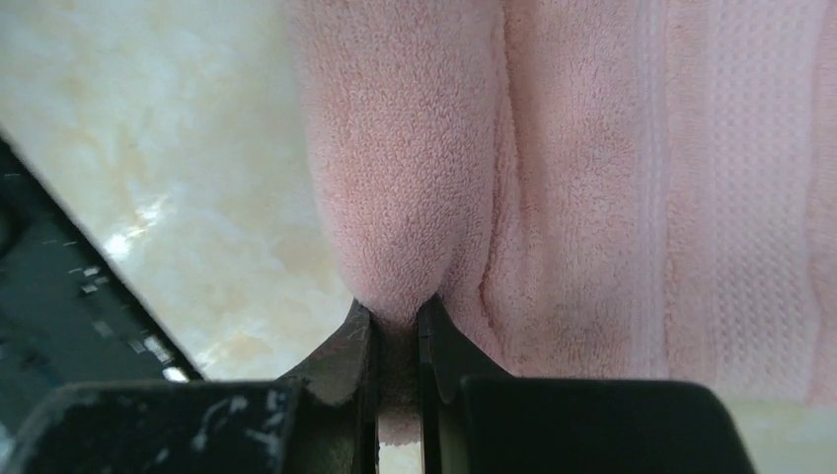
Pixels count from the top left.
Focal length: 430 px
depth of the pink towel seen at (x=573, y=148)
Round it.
Roughly 0.13 m.

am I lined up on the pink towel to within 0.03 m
Nope.

